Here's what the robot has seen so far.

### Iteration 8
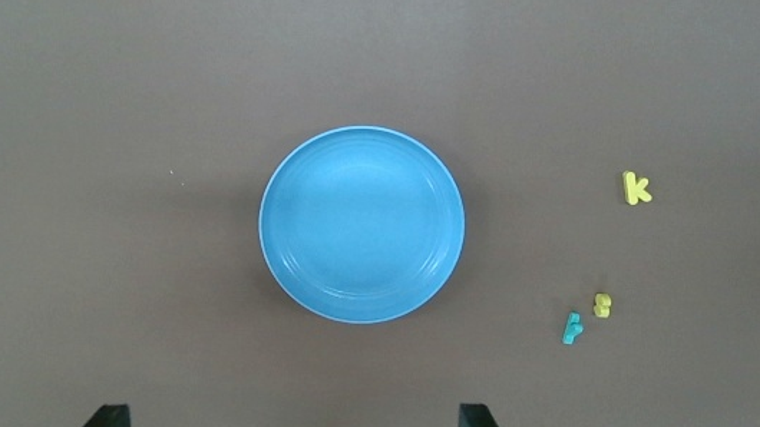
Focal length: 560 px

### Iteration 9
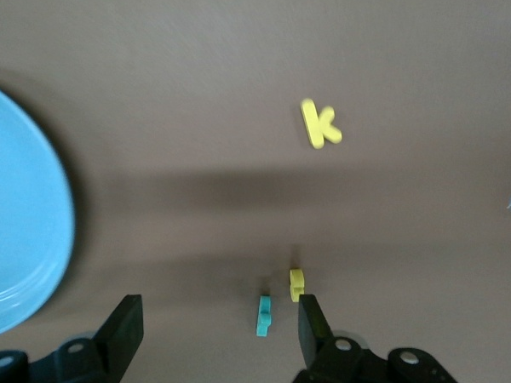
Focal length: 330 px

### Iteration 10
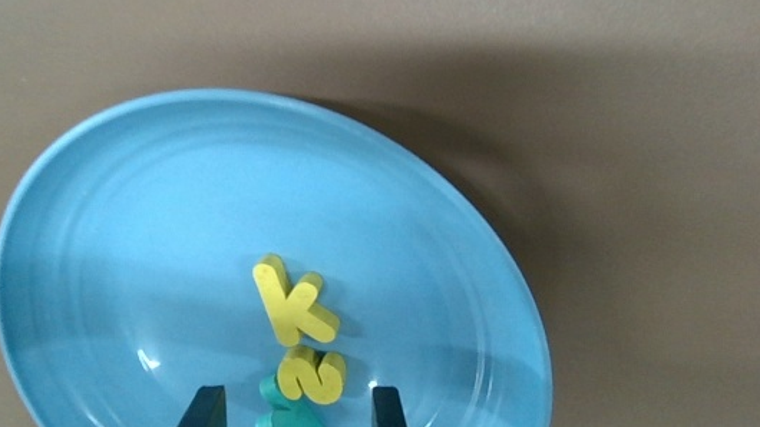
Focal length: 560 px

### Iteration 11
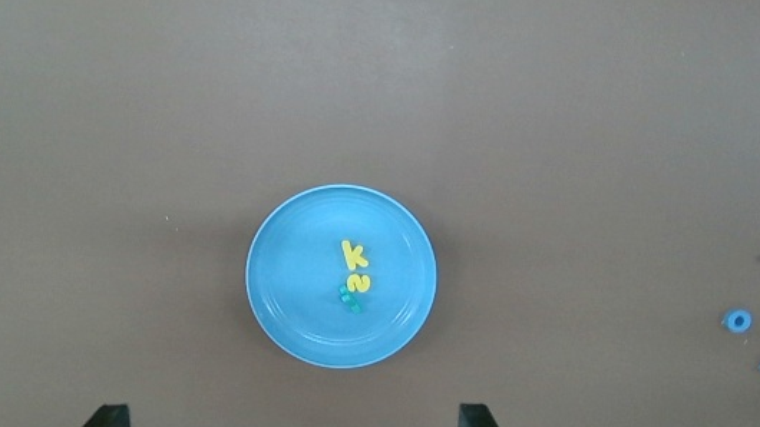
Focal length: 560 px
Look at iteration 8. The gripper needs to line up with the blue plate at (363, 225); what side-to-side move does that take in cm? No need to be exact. 4 to the right
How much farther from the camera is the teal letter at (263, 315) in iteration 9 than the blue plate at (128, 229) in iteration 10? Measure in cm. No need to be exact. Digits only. 5
